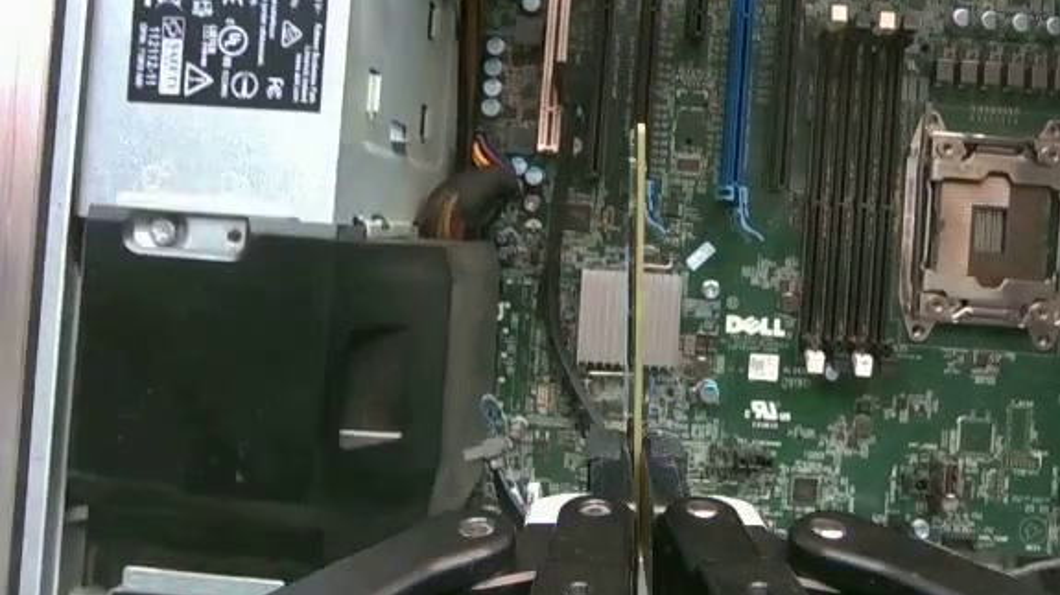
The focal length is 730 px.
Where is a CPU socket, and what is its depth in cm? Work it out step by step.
Position in the image: (989, 201)
Edges: (984, 324), (997, 137)
Size in the image = sqrt((997 - 984)^2 + (324 - 137)^2) = 187 px
Real size: about 8.3 cm
Distance = focal length * real size / size in the image = 730 * 8.3 / 187 = 32.4 cm
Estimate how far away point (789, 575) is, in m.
0.089
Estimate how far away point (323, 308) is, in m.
0.180
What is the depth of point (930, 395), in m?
0.321
